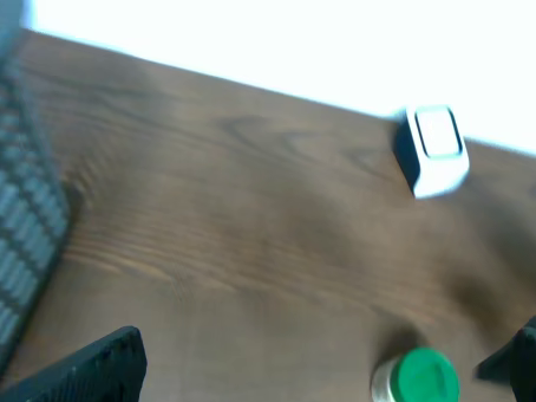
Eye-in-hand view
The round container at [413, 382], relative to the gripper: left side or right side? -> The answer is right.
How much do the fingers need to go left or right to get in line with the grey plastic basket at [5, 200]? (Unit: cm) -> Looks like 24.2 centimeters to the left.
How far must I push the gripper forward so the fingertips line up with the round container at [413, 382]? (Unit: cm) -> Still 19.2 centimeters.
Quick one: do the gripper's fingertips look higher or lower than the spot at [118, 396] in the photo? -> The gripper's fingertips are higher in the photo.
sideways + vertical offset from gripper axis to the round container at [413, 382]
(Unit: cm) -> It's 8.8 centimeters to the right and 24.1 centimeters down.
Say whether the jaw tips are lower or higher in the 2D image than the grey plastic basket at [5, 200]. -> In the 2D image, the jaw tips appear lower than the grey plastic basket at [5, 200].
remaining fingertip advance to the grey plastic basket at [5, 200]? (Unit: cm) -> I'd say 19.1 centimeters.
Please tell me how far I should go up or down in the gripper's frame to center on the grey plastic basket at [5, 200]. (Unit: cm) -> The gripper should go 4.6 centimeters down.
